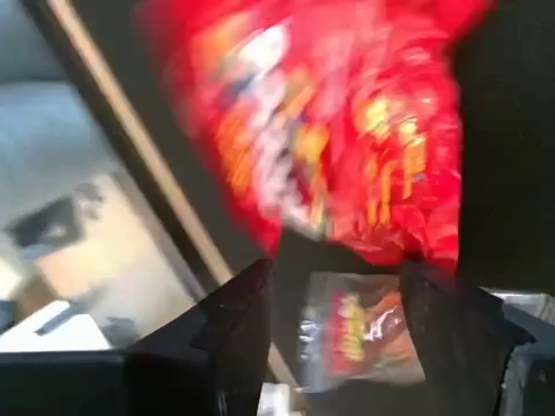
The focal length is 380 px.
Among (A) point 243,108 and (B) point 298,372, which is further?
(B) point 298,372

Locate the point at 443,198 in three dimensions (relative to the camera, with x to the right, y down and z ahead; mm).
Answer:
(43, -3, 93)

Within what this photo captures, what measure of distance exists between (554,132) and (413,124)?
31 mm

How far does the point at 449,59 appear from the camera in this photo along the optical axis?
8.4cm

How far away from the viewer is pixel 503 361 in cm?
5.7

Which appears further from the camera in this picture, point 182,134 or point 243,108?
point 182,134

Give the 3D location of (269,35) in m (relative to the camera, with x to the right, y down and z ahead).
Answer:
(-0.002, -0.043, 0.094)

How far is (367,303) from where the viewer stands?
0.412 ft

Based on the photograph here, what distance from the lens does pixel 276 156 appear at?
10.5 cm

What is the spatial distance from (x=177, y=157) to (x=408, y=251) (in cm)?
9.6

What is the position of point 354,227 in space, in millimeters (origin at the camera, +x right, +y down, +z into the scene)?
(22, 5, 104)

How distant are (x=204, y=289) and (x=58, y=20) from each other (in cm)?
12.7

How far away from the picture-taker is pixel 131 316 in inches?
86.45

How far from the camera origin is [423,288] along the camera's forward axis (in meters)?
0.09

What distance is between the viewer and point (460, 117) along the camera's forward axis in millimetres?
88

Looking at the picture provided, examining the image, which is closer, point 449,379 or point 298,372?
point 449,379

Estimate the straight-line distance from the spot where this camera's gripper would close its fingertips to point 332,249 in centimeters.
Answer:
2.2

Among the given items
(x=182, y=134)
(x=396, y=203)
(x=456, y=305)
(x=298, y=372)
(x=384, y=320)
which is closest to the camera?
(x=456, y=305)

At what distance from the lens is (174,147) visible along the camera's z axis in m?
0.15

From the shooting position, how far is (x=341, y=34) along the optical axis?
0.09 m

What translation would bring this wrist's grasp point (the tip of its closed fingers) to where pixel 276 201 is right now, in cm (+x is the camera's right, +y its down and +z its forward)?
(-2.0, -2.0, 0.2)

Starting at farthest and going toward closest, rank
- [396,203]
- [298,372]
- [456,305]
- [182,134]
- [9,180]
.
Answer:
1. [9,180]
2. [298,372]
3. [182,134]
4. [396,203]
5. [456,305]

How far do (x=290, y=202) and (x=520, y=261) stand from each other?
6.4 cm

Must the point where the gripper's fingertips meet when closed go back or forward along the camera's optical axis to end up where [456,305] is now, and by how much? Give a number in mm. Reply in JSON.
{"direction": "back", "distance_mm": 36}

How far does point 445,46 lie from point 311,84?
0.107ft

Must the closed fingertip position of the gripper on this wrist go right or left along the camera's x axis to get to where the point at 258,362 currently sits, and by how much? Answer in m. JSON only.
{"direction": "left", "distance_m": 0.024}
